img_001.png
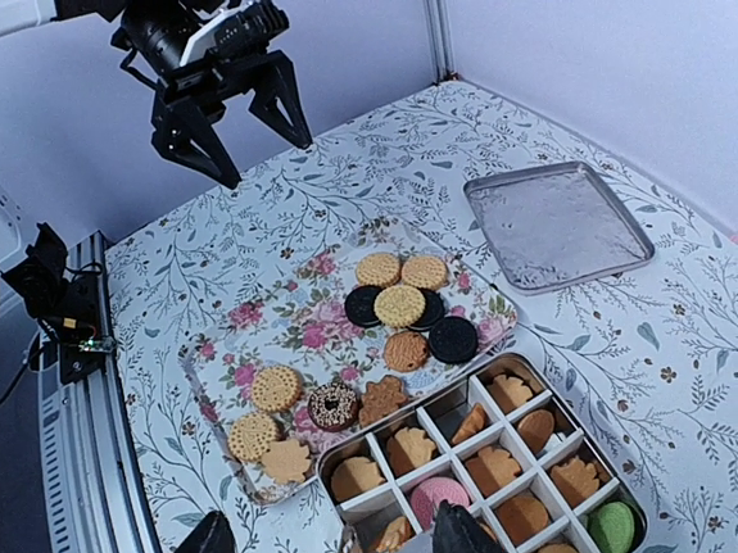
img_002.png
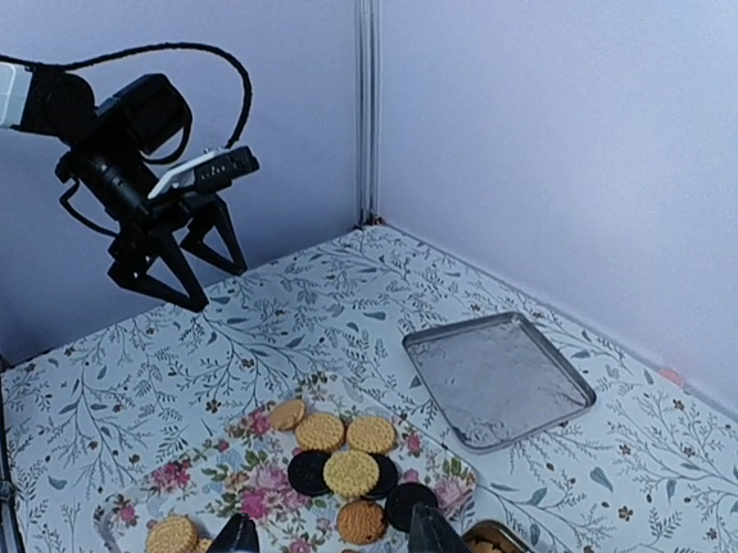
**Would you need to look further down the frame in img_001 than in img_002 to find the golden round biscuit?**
No

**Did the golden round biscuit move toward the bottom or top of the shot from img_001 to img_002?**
Bottom

